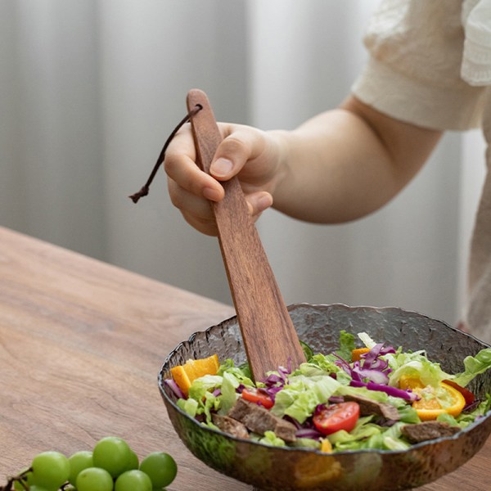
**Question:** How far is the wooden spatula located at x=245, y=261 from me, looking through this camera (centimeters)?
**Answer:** 109.1 centimeters

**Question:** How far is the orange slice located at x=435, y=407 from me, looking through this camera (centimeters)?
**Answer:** 94.3 centimeters

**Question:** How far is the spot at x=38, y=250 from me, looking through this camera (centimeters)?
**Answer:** 162.6 centimeters

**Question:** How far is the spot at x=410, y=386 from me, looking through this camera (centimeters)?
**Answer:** 97.2 centimeters

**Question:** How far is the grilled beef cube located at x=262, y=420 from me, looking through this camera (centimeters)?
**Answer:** 89.7 centimeters

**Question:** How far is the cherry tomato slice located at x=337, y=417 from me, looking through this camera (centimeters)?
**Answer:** 90.2 centimeters

